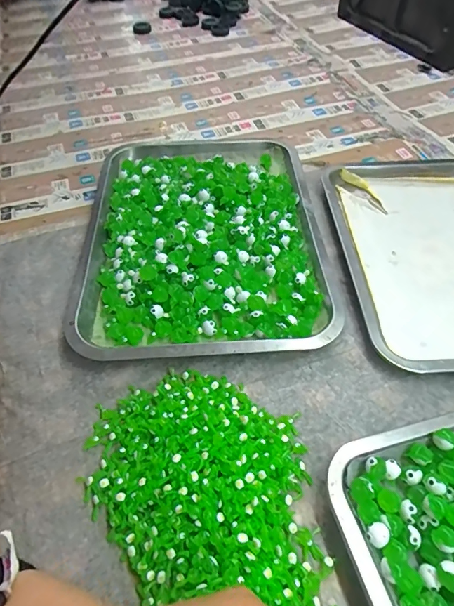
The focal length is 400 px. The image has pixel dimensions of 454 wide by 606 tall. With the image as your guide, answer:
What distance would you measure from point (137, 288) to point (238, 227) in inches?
5.24

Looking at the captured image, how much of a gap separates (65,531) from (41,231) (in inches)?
13.18

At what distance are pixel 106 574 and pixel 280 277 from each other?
0.291m

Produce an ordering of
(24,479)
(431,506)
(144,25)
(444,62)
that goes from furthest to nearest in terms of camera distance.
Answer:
(144,25) > (444,62) > (24,479) > (431,506)

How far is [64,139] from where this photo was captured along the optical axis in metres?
0.624

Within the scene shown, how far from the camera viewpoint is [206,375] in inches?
14.24

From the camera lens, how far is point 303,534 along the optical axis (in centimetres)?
28.6

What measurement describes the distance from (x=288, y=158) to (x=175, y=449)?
41.0 cm

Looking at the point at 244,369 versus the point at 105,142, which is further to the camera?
the point at 105,142

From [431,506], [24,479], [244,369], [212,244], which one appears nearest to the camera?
[431,506]

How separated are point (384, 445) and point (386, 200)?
1.065ft

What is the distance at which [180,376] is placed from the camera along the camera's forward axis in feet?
1.191

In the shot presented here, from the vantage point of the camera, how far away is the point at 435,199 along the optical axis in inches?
20.17

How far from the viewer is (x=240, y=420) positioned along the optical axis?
0.327 metres

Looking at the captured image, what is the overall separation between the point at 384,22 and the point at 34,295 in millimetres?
842

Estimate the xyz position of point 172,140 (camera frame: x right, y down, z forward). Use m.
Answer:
(-0.082, -0.243, 0.604)

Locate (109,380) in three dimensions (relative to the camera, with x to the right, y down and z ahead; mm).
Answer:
(-105, 69, 364)

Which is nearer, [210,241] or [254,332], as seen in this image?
[254,332]

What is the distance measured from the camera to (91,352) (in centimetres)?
35.7

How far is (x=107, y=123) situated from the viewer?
64.8 cm

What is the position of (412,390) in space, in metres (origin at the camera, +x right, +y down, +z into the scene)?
(0.162, 0.076, 0.354)

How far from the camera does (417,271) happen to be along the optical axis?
0.442 meters
